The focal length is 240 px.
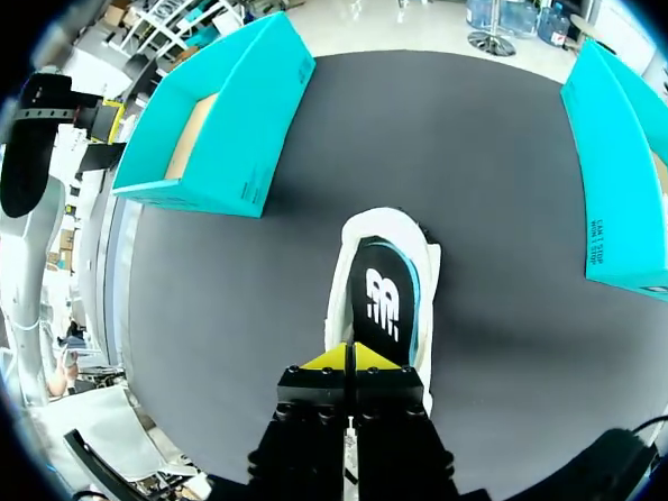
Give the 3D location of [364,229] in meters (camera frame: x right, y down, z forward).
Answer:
(0.020, -0.014, 0.153)

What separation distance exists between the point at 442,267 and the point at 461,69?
0.306 m

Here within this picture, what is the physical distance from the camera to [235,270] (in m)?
0.320

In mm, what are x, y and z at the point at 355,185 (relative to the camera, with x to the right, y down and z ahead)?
(24, -76, 271)

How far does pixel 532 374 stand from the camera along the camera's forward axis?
0.167m

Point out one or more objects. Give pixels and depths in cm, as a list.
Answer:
- dark insole (381,300): 16.4 cm

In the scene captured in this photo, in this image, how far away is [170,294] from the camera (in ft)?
1.258

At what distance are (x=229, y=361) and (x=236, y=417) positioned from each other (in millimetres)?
108

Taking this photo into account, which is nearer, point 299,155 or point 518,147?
point 518,147

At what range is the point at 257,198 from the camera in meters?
0.295

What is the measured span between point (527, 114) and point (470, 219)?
0.195 meters

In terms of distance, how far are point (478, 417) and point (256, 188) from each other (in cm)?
39.5

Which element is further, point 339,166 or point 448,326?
point 339,166

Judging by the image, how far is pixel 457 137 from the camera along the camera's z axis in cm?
23.4

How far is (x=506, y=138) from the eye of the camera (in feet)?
0.690

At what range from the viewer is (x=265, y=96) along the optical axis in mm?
253

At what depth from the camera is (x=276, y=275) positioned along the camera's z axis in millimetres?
293

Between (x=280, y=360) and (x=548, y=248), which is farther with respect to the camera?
(x=280, y=360)
